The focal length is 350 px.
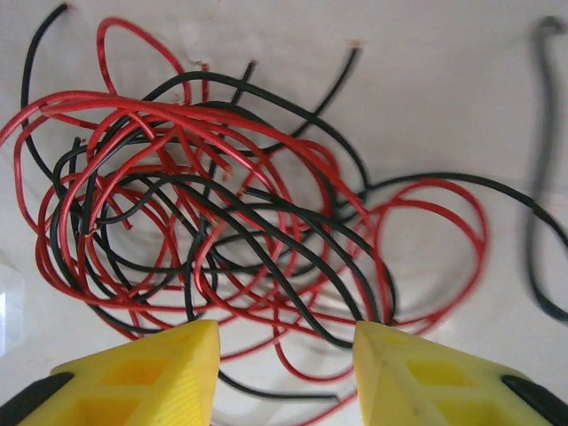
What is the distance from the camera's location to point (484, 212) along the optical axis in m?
0.146

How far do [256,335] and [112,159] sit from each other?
0.413 ft

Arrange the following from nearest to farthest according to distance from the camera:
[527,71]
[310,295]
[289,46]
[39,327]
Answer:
[527,71]
[289,46]
[310,295]
[39,327]

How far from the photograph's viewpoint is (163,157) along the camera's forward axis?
172mm

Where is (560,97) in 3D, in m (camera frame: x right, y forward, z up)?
(0.104, 0.130, 0.044)

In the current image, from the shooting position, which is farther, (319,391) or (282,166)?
(319,391)

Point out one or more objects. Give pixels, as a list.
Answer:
- cables (204, 203)
- dark strand (537, 177)

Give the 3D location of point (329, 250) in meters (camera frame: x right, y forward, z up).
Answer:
(0.023, 0.169, -0.018)

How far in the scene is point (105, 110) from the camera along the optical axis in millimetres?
185

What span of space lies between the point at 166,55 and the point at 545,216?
0.593 ft

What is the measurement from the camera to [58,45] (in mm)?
185

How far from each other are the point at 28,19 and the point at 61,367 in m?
0.202

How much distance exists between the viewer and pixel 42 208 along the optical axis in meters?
0.197

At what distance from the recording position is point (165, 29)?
0.546 ft

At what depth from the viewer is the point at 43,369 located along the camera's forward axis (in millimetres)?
253

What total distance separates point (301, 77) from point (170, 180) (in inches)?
3.01

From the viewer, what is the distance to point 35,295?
0.237 meters

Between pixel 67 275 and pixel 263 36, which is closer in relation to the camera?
pixel 263 36
